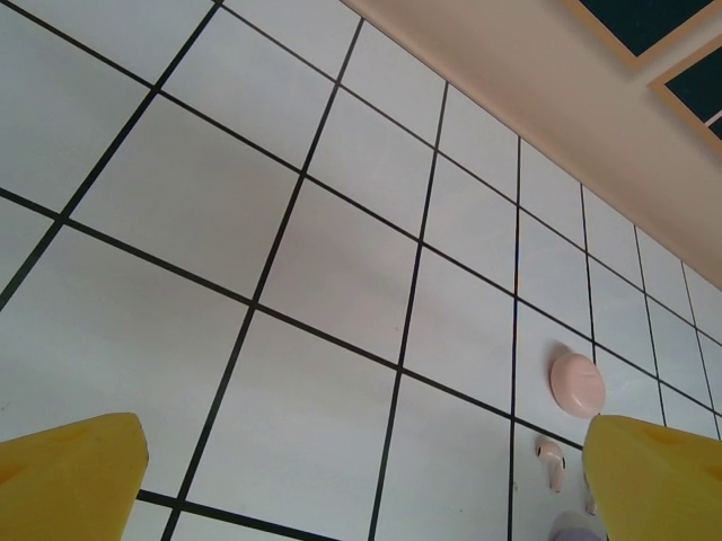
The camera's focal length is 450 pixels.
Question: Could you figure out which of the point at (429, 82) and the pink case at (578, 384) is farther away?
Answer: point at (429, 82)

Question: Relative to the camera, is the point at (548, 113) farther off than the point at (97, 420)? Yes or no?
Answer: yes

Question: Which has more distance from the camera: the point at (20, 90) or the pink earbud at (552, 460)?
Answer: pink earbud at (552, 460)

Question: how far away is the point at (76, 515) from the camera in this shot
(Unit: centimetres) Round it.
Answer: 7

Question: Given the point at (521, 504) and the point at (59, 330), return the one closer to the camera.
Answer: point at (59, 330)

